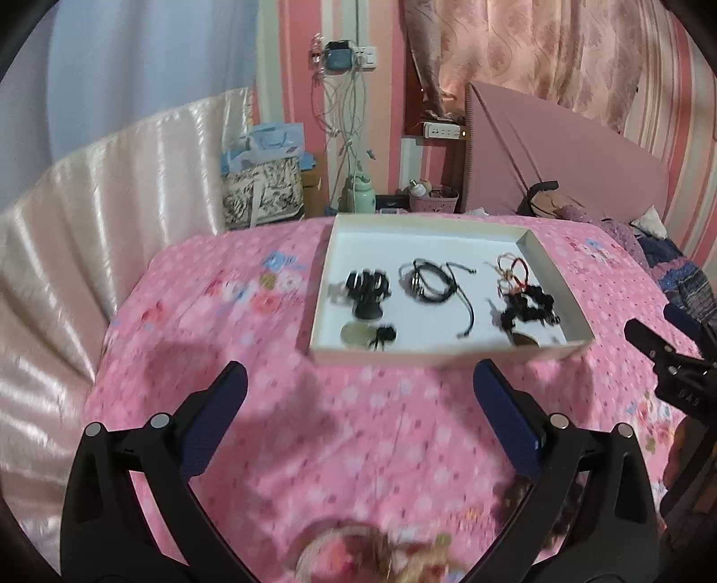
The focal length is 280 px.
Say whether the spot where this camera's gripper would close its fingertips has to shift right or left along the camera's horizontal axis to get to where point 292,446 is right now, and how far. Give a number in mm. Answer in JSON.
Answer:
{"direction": "left", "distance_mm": 56}

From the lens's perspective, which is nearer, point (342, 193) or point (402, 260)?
point (402, 260)

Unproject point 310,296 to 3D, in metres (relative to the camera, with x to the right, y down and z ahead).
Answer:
(-0.057, 0.013, 0.329)

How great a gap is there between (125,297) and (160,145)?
268 mm

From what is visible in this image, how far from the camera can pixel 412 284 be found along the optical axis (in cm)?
32.8

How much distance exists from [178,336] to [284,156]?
2.218ft

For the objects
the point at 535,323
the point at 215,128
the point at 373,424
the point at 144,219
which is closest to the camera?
the point at 373,424

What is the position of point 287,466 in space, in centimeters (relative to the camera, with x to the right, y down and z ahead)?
(-5.9, 14.8, 18.8)

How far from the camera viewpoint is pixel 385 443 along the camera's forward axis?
20.7 centimetres

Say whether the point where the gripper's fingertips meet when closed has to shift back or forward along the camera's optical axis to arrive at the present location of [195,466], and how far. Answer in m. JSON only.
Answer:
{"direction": "back", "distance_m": 0.072}

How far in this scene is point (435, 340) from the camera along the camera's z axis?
28.6cm

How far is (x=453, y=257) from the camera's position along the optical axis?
1.272 ft

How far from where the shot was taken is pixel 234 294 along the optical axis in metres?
0.316

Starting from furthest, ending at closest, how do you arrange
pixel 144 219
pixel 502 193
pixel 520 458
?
pixel 502 193
pixel 144 219
pixel 520 458

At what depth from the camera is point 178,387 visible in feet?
0.739

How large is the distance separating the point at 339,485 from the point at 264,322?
189 millimetres

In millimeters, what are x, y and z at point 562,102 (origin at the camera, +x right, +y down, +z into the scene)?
(949, -854, 800)

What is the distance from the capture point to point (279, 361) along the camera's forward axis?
26.3 cm

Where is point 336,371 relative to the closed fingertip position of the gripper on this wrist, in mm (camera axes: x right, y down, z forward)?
(-21, 48, 130)

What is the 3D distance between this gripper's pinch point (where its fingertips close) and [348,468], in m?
0.127

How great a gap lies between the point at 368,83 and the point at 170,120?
2.378 ft

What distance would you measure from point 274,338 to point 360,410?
0.383 feet

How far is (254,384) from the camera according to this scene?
0.793 feet

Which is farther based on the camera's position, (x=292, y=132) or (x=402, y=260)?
(x=292, y=132)

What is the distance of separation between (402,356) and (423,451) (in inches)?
3.54

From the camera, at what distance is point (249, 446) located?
0.197m

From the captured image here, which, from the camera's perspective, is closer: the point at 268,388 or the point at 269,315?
the point at 268,388
